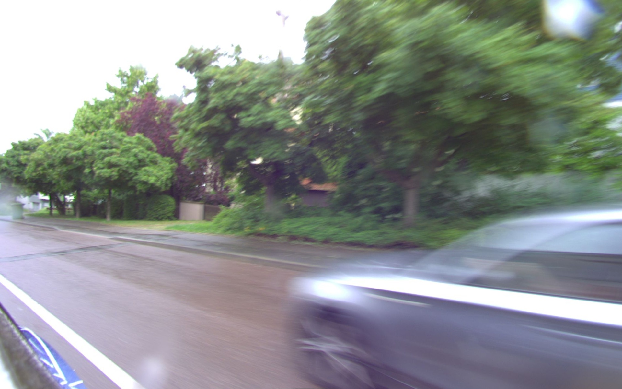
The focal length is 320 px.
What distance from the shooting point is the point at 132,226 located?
17.2 metres

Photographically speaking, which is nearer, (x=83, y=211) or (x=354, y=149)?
(x=354, y=149)

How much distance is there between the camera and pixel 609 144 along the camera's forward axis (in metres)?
7.93

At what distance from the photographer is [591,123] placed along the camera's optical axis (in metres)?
8.02

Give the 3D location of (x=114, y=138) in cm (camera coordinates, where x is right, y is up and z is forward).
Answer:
(-1146, 315, 1928)

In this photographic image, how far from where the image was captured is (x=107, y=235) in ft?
42.0

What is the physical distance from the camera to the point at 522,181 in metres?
9.41

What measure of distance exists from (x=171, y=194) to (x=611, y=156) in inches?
885

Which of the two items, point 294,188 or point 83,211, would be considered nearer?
point 294,188

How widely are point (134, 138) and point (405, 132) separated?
62.2ft

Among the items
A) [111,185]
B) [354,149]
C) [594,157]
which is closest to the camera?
[594,157]

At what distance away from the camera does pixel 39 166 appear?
20.9 meters

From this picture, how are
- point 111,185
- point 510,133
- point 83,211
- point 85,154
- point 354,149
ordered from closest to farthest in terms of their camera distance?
point 510,133 < point 354,149 < point 85,154 < point 111,185 < point 83,211

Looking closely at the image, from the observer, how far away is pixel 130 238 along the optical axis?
37.2 ft

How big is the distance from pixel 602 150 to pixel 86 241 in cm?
1583

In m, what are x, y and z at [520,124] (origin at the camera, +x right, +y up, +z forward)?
(4.14, 1.28, 6.23)

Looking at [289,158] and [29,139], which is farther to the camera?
[29,139]

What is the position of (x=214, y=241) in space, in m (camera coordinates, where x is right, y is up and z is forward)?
(-2.82, -1.44, 10.01)

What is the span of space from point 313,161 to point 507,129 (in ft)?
20.3

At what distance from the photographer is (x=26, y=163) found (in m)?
20.3

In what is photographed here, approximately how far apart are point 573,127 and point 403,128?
18.9ft

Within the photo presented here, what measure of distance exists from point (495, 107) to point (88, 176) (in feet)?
58.5

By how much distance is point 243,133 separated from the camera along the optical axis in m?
9.30
